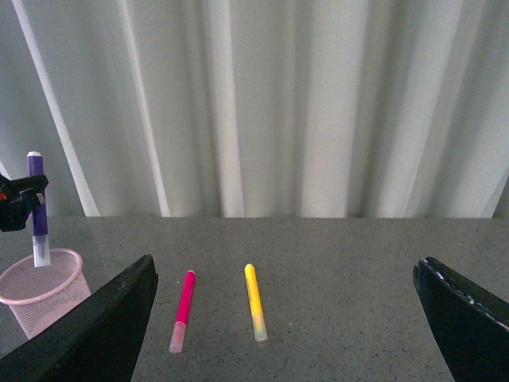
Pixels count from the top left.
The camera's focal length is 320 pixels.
Reading the picture as a north-up map, is the pink pen near (184,306) further south than the purple pen near (34,158)?
Answer:
yes
Sorting the purple pen near (34,158) and the pink pen near (184,306) by pixel row counted from the top, smallest first, which ends up first in the list: the pink pen near (184,306) or the purple pen near (34,158)?
Answer:
the purple pen
If I put my fingers on the left side of the purple pen near (34,158), from the camera's view, are they between the purple pen near (34,158) and the pink pen near (184,306)?
Answer:
no
If the pink pen near (184,306) and the purple pen near (34,158) were swept rightward together in the camera's view, which of the pink pen near (184,306) or the purple pen near (34,158) would be at the back, liable to be bumped from behind?
Answer:
the purple pen
